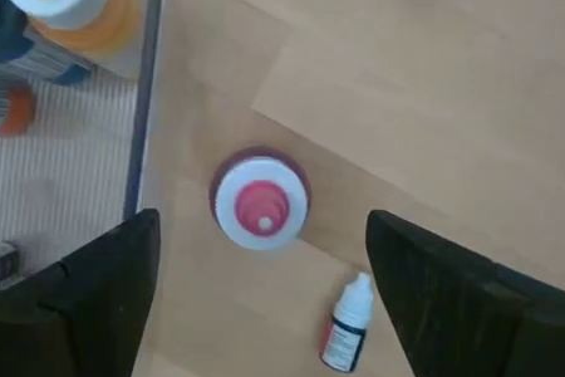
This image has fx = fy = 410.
Measuring the gap starting at the tiny red-labelled bottle located at <347, 327> and ending at the gripper, which direction would the ruler point, from the camera's view, left or right?
left
Ranked by vertical place in the image, with rank 1 nearest the top edge, which of the tiny red-labelled bottle located at <347, 327> or the pale cap located at <259, 204> has the lower-numbered rank?
the pale cap
Splitting the picture with one vertical line so the pale cap located at <259, 204> and the tiny red-labelled bottle located at <347, 327> land on different sides, which side gets the tiny red-labelled bottle located at <347, 327>: right or left?
right
Suppose someone stood far beyond both objects, looking straight back toward the camera. Which would be farther from them, the tiny red-labelled bottle located at <347, 327> or the pale cap located at <259, 204>?
the pale cap
